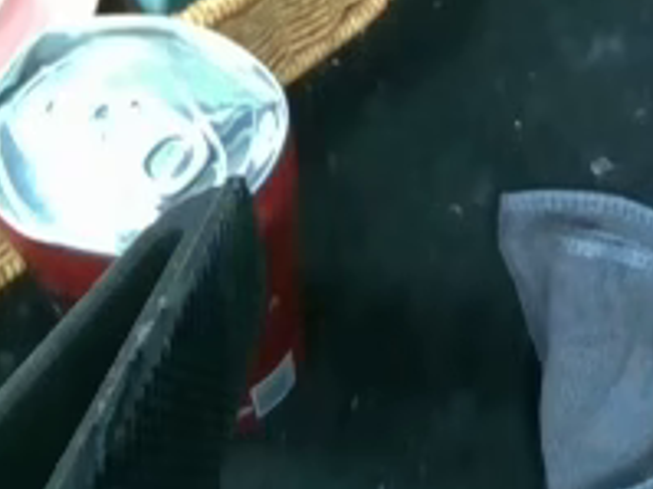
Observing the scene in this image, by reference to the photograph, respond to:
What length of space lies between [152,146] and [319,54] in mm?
180

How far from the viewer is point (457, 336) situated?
34.6 cm

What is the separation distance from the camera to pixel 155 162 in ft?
0.69

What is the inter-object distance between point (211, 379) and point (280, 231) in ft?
0.42

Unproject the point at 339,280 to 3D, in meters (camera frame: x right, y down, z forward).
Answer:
(0.006, 0.012, 0.354)

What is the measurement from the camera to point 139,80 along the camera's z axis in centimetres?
21.7

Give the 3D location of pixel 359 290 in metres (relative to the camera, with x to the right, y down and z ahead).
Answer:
(0.012, 0.015, 0.352)

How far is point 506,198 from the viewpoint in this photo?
353mm

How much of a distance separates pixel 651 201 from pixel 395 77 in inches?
3.98

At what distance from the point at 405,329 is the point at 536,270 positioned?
1.84 inches

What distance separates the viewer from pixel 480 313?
0.35m

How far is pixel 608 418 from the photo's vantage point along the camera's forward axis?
0.31 metres

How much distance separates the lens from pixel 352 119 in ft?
1.23

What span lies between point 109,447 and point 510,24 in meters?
0.33

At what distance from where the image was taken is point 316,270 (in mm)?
355

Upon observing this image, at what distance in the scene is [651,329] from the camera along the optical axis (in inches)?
12.44

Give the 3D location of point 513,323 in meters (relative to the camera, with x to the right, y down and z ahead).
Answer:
(0.062, 0.026, 0.348)
